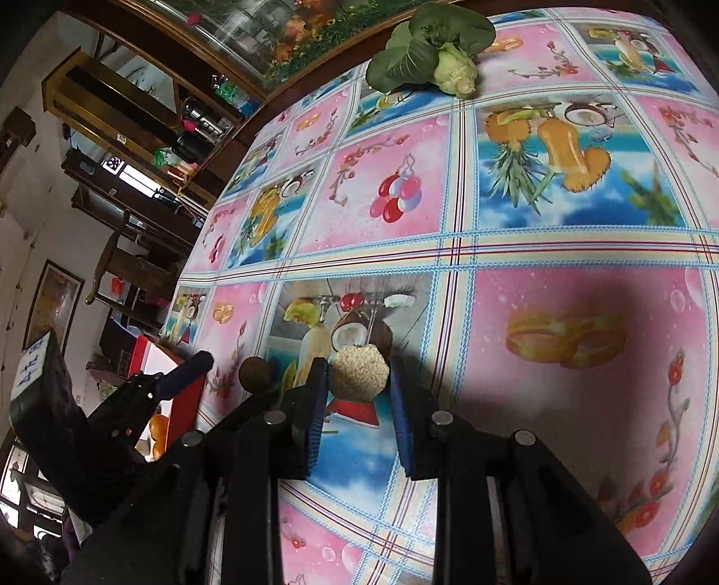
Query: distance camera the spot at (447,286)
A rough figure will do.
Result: 128 mm.
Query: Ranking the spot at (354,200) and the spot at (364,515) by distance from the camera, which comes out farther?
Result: I think the spot at (354,200).
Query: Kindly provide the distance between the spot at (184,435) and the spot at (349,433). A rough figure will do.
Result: About 86 mm, straight-line.
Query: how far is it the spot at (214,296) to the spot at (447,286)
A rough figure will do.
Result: Close to 274 mm.
